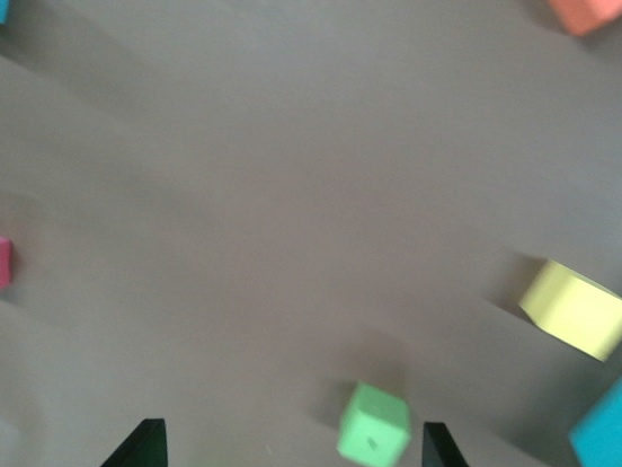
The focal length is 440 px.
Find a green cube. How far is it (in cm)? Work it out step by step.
Location: (372, 425)
Endpoints: (360, 463), (390, 394)
Size in the image = sqrt((390 - 360)^2 + (463 - 394)^2) = 75 px
Real size: about 8.6 cm
Depth = focal length * real size / size in the image = 440 * 8.6 / 75 = 50.5 cm
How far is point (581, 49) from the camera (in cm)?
40.1
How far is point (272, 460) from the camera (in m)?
0.579
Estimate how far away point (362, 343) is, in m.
0.514
